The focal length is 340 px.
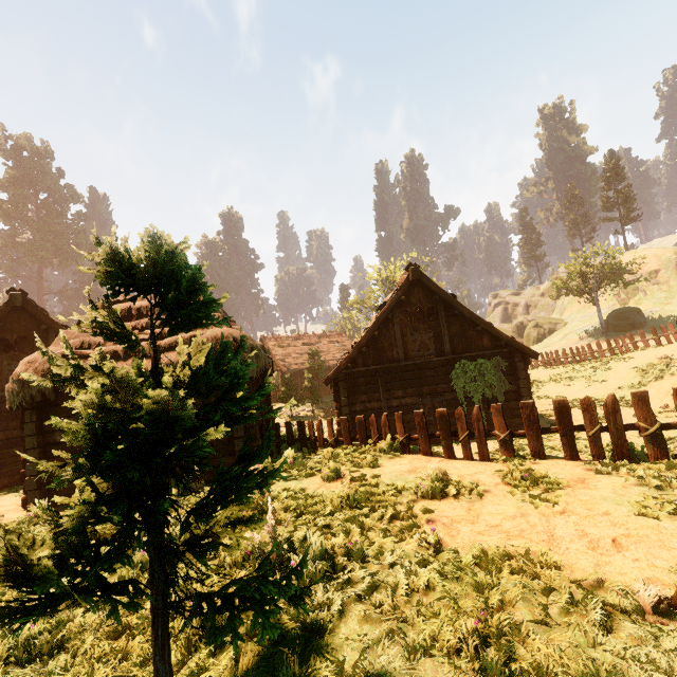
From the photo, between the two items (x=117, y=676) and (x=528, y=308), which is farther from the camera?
(x=528, y=308)

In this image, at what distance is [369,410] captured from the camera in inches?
591

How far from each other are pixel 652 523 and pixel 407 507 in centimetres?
305

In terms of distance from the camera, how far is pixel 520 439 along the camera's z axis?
43.9 feet

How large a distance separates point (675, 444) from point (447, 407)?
7.11 meters

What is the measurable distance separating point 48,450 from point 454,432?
11335mm

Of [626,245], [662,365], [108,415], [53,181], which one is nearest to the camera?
[108,415]

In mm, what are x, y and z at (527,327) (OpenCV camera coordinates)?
(29285, -1723, 52500)

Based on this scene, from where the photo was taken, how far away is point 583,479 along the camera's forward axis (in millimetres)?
5730

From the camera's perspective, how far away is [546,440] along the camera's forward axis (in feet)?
42.3

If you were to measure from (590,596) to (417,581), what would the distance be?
5.27ft

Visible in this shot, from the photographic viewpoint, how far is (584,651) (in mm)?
2633

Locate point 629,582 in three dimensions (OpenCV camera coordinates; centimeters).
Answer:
(288, 241, 334)

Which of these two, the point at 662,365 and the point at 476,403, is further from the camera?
the point at 662,365

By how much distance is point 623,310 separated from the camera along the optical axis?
37.6 m

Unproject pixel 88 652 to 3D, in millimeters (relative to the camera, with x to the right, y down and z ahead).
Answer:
(-2349, 2944, 3178)

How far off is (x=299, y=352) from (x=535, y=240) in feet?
185

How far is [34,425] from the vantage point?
9.52 metres

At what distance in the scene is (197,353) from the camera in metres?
2.97

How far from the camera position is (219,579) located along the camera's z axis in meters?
4.17

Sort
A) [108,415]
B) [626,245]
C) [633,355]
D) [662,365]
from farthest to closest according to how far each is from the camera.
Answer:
[626,245], [633,355], [662,365], [108,415]

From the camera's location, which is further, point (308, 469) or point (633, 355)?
point (633, 355)

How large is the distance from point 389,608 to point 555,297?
6727 cm
